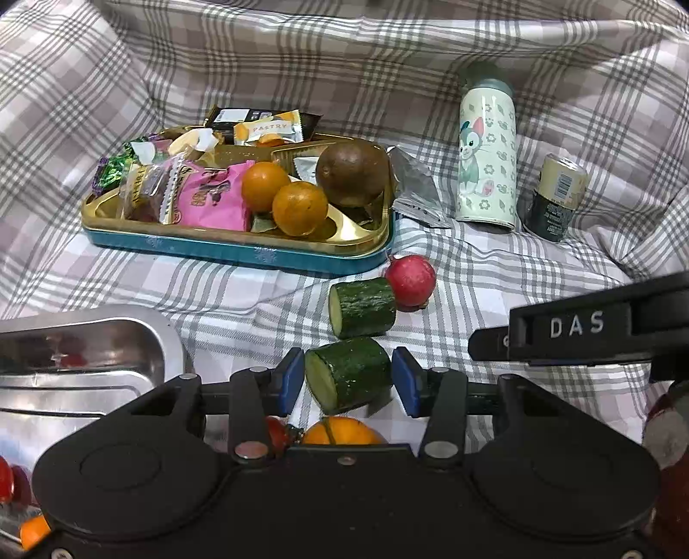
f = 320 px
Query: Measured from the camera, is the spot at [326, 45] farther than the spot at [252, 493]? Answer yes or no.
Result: Yes.
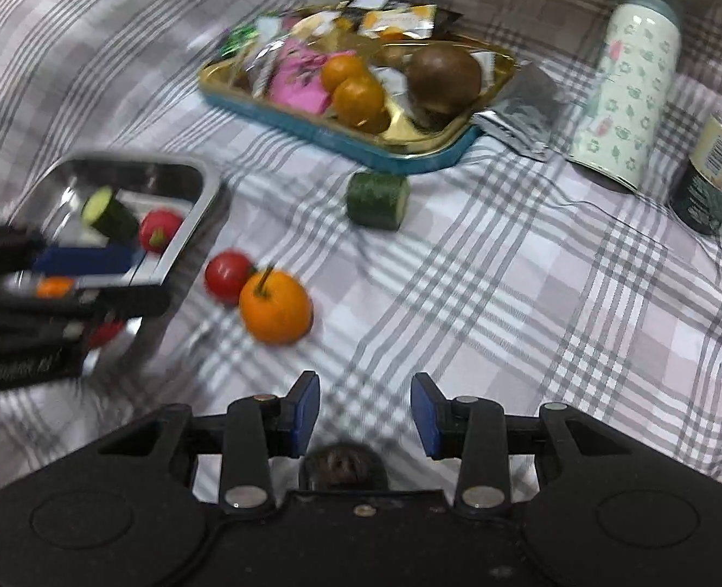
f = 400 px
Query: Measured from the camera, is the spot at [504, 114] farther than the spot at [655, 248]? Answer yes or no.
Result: Yes.
